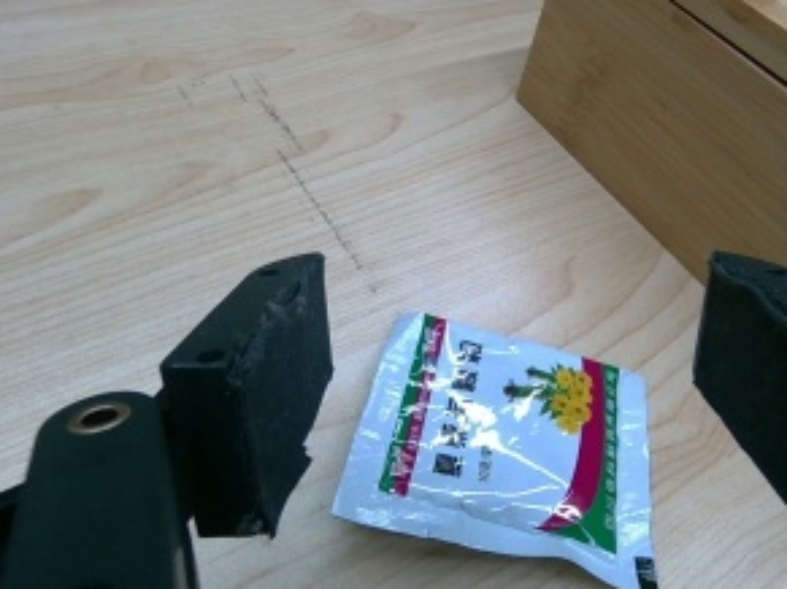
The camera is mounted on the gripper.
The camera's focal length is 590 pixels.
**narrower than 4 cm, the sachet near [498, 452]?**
No

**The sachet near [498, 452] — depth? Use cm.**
15.7 cm

